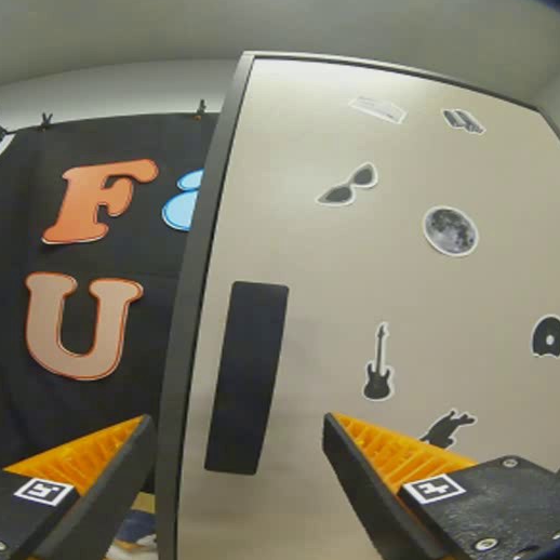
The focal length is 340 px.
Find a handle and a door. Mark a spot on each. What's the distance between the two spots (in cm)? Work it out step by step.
Handle: at (247, 377), depth ~ 18.4 cm
Door: at (409, 322), depth ~ 20.4 cm
Difference across the image ~ 11.1 cm
Depth difference = 20.4 - 18.4 = 2.0 cm
Straight-line distance = sqrt(difference across the image**2 + depth difference**2) = sqrt(11.1**2 + 2.0**2) = 11.3 cm
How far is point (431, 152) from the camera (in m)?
0.242
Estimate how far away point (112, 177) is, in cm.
84.2
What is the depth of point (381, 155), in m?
0.245
